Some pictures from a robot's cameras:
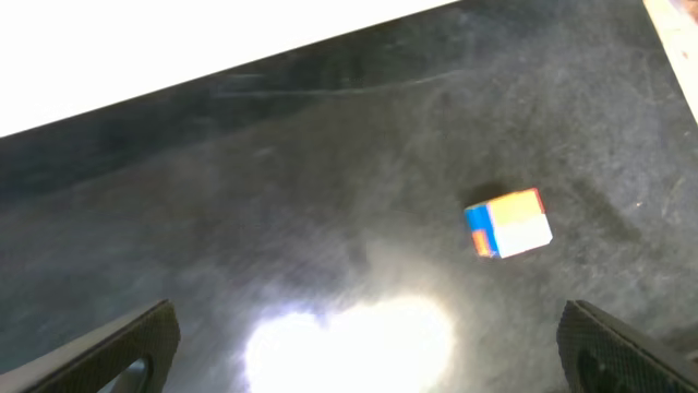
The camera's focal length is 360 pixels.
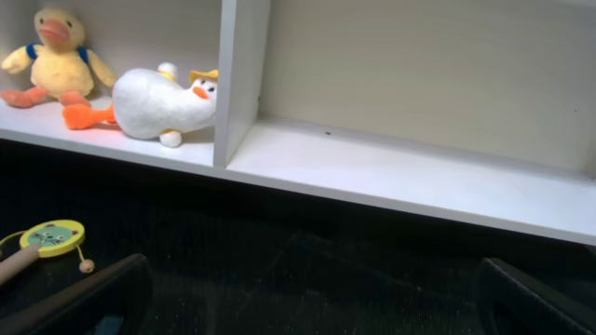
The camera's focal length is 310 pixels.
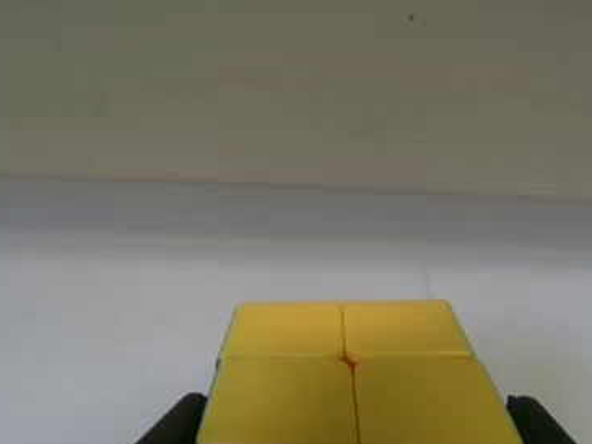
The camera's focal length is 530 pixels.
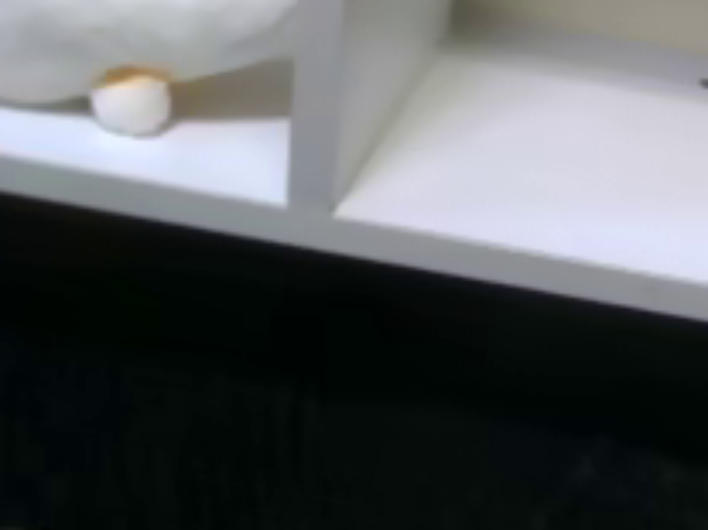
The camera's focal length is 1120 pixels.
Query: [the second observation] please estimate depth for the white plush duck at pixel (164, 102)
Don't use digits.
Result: thirty-one centimetres
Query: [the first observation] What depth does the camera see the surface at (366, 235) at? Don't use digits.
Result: thirty-six centimetres
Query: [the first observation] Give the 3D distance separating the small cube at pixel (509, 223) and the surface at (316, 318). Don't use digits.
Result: twenty-one centimetres
